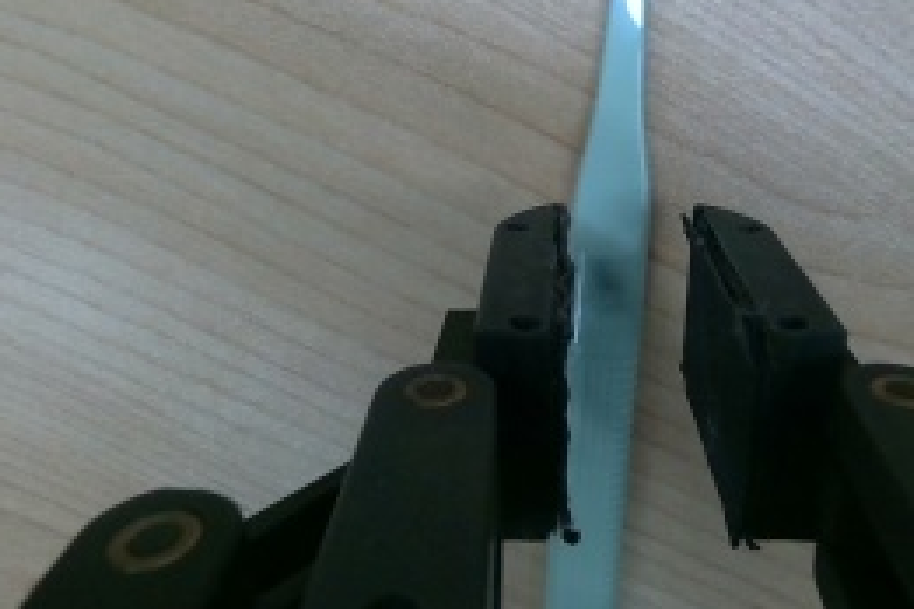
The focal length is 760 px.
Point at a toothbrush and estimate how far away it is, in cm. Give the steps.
Location: (604, 414)
Edge pixels: (571, 217), (648, 223)
Size in the image = √((648 − 571)² + (223 − 217)²) = 77 px
Physical size ≈ 1.2 cm
Distance from the camera = focal length × physical size / size in the image = 760 × 1.2 / 77 = 11.8 cm
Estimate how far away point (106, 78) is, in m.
0.123
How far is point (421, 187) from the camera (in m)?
0.125
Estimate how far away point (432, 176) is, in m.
0.125
